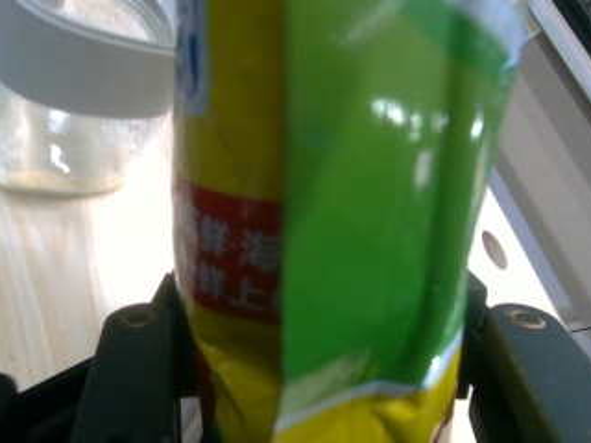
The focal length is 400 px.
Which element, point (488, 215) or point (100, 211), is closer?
point (100, 211)

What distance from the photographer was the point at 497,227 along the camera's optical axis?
486mm

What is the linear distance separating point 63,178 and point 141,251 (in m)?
0.053

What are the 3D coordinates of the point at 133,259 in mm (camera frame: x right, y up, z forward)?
(-82, -19, 197)

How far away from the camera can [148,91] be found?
0.139m

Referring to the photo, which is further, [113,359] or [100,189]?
[100,189]

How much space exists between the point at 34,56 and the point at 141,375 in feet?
0.354

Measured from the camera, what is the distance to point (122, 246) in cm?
19.6

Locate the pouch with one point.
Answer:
[322, 213]

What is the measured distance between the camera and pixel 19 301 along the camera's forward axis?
159mm

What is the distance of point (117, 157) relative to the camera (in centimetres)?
21.4

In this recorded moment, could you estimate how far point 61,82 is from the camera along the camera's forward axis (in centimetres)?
12.3

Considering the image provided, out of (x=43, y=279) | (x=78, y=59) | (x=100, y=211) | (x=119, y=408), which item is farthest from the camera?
(x=100, y=211)

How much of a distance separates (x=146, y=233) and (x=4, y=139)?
0.263 feet

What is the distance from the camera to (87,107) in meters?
0.135

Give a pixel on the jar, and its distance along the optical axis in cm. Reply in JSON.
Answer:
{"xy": [63, 102], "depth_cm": 13.0}

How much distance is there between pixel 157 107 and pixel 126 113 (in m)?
0.012

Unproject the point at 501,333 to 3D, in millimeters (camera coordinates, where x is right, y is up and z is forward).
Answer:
(35, -19, 71)

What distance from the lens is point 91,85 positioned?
12.8 centimetres
